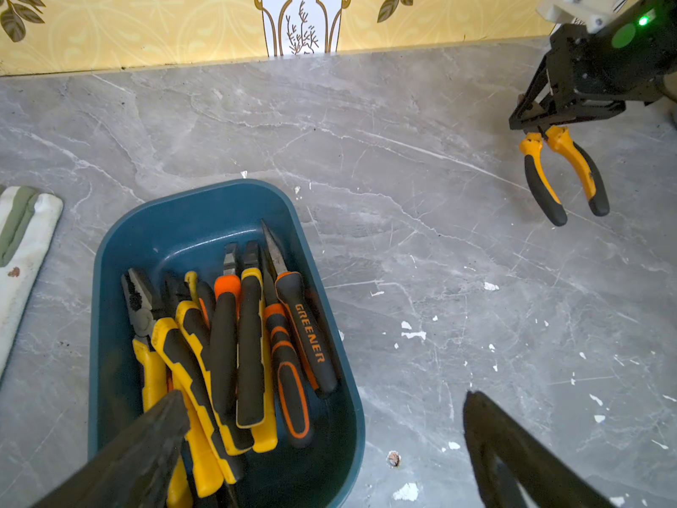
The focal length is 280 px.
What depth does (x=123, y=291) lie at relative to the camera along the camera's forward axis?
9.01 inches

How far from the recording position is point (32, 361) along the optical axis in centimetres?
23.5

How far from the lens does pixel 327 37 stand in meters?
0.47

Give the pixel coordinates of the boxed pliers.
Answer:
(251, 343)

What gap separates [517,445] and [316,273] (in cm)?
16.7

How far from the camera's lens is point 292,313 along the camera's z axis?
22.1 centimetres

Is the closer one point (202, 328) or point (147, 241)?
point (202, 328)

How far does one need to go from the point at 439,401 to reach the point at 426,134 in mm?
306

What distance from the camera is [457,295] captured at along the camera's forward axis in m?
0.30

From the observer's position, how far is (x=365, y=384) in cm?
25.6

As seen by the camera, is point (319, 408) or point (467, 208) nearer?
point (319, 408)

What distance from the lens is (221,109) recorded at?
384 mm

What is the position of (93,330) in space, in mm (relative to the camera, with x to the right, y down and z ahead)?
(-173, 50, 190)

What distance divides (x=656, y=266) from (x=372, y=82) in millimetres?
406

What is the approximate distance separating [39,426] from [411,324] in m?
0.33

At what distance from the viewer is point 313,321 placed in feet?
0.71

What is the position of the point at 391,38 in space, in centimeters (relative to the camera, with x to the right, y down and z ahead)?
(9.3, -35.7, 49.9)

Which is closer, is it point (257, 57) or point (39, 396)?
point (39, 396)
